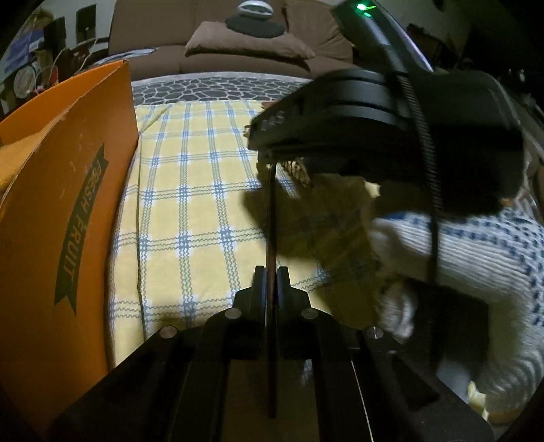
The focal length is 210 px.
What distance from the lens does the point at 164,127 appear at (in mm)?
209

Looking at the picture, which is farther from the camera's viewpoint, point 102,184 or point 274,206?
point 274,206

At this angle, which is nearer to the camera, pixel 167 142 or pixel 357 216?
pixel 357 216

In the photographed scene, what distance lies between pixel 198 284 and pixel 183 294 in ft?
0.035

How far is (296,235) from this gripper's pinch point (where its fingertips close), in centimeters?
3.5

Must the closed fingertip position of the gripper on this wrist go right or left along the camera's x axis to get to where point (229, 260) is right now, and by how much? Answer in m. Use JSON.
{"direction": "left", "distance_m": 0.025}

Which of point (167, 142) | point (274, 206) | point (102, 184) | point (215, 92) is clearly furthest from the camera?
point (215, 92)

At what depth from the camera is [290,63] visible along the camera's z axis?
75.0 cm

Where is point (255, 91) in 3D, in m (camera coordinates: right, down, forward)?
(-0.027, -0.227, 0.325)

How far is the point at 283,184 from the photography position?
0.587 ft

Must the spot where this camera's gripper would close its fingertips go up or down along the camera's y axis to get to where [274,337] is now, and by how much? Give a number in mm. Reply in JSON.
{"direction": "down", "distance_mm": 26}

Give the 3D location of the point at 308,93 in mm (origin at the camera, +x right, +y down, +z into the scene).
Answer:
(14, -45, 65)

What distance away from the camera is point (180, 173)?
6.58 inches

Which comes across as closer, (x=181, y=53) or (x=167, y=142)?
(x=167, y=142)

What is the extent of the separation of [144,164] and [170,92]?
8.37 inches

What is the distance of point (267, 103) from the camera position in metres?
0.278

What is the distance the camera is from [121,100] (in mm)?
117

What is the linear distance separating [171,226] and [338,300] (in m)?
0.122

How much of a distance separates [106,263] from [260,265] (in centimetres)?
10.1

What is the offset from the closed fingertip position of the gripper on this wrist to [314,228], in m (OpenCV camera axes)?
(0.033, -0.028, 0.024)

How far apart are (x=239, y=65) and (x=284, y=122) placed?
34.33 inches

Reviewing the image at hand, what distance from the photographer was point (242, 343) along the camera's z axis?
0.218ft

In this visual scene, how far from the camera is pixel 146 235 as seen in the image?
0.126 metres

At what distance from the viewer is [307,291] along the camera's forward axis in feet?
0.404

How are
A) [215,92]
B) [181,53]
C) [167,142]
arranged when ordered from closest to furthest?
1. [167,142]
2. [215,92]
3. [181,53]

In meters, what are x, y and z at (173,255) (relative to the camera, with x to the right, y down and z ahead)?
(-0.061, 0.023, 0.122)

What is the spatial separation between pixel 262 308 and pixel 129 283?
0.080 meters
